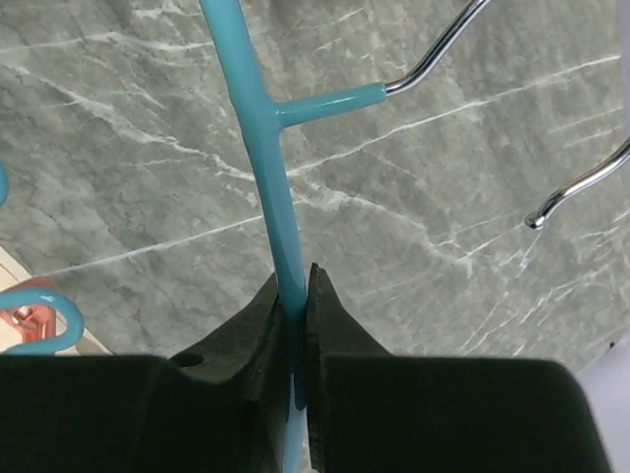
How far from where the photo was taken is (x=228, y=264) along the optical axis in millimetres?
268

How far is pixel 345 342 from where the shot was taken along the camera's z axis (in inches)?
3.37

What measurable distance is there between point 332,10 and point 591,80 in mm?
239

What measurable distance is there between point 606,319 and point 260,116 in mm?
537

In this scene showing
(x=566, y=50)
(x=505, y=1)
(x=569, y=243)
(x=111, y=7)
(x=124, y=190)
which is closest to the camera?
(x=111, y=7)

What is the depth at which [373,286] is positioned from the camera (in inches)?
12.77

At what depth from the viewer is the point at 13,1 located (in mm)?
181

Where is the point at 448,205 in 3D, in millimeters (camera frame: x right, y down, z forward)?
(98, -23, 329)

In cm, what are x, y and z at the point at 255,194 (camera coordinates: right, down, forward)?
(-3.4, -2.5, 25.9)

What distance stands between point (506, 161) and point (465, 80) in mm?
79

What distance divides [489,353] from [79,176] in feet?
1.21

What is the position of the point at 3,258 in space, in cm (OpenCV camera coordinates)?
(-14.8, 1.0, 21.3)

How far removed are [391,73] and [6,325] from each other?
24.9cm

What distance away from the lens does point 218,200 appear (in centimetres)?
25.0

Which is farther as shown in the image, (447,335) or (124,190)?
(447,335)

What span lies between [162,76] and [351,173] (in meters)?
0.12

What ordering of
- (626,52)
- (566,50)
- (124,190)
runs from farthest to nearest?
(626,52), (566,50), (124,190)

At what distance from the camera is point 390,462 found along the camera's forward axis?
30mm

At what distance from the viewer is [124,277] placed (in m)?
0.24

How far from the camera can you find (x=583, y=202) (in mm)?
402

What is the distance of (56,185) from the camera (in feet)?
0.70

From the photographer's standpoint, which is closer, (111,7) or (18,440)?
(18,440)

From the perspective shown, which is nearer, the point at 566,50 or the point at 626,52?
the point at 566,50
